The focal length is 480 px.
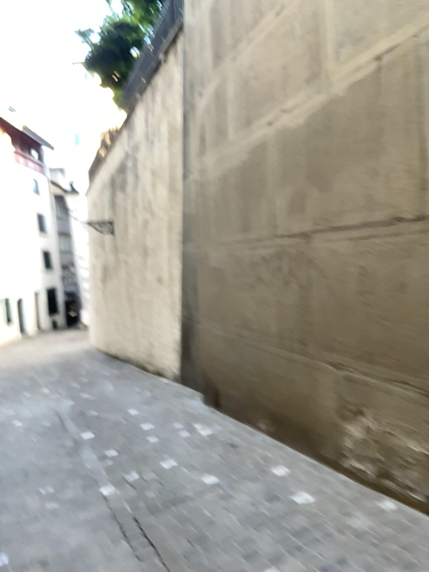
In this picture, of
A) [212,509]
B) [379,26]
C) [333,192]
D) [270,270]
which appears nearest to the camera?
[379,26]

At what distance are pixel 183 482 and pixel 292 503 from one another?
93 centimetres

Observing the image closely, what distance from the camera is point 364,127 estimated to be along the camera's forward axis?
113 inches

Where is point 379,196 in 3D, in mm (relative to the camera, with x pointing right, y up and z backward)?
(970, 485, -2789)

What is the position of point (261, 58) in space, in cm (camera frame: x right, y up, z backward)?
(41, 192, -414)

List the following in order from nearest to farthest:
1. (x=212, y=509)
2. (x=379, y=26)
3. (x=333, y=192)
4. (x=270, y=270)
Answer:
1. (x=379, y=26)
2. (x=212, y=509)
3. (x=333, y=192)
4. (x=270, y=270)

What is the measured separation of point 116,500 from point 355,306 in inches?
84.0

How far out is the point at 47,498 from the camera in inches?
138

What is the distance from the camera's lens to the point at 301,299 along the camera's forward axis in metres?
3.76

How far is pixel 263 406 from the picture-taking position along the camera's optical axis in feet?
15.0

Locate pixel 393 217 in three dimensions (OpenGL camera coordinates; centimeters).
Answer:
(101, 36, -270)

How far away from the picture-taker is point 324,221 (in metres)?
3.38

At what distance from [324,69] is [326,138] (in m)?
0.46

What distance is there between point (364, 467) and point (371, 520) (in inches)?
22.0

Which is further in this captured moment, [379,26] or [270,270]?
[270,270]

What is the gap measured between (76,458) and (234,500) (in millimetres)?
2016

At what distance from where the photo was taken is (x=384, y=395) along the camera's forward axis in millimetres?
2891

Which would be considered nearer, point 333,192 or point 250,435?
point 333,192

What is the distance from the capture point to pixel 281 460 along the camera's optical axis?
12.1ft

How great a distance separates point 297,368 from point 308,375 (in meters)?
0.18

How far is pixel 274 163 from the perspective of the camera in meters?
4.01

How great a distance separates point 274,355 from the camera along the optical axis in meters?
4.27

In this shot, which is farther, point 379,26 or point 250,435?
point 250,435
